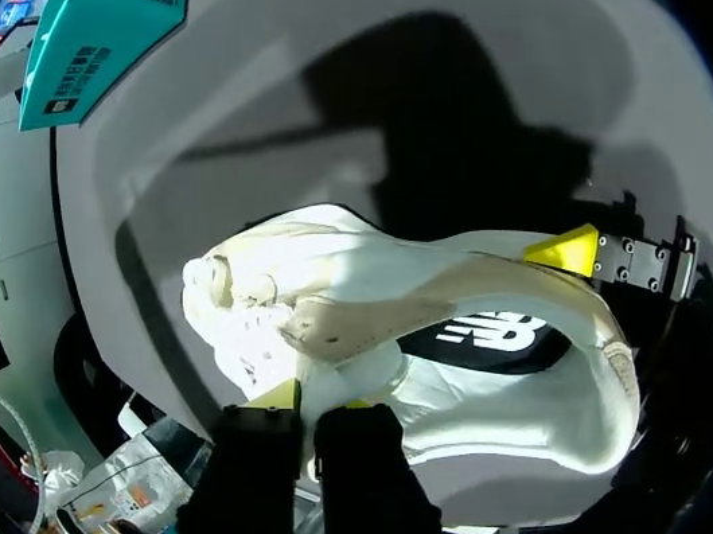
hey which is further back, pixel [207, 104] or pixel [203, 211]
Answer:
pixel [203, 211]
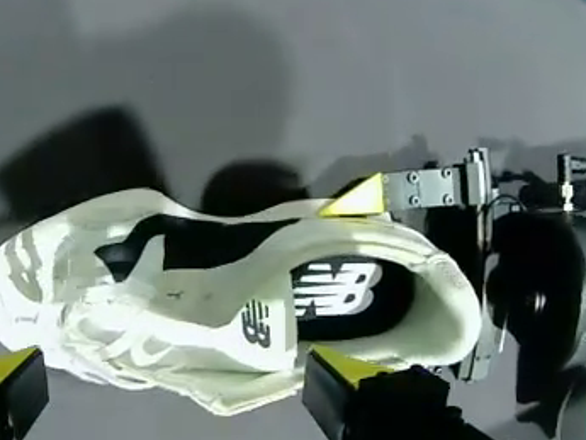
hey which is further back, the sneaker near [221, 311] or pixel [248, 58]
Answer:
pixel [248, 58]
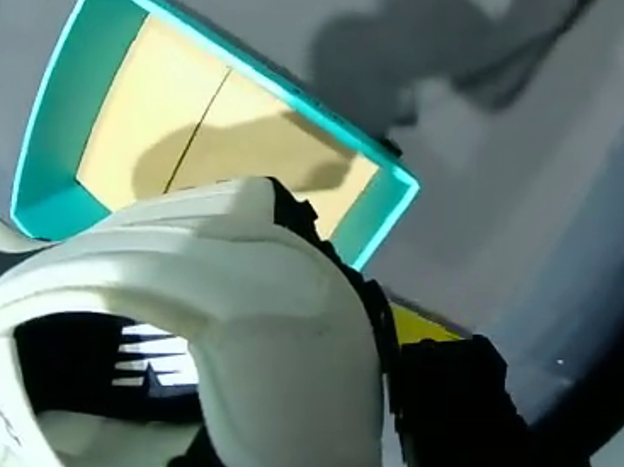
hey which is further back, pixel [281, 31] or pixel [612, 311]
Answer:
pixel [612, 311]
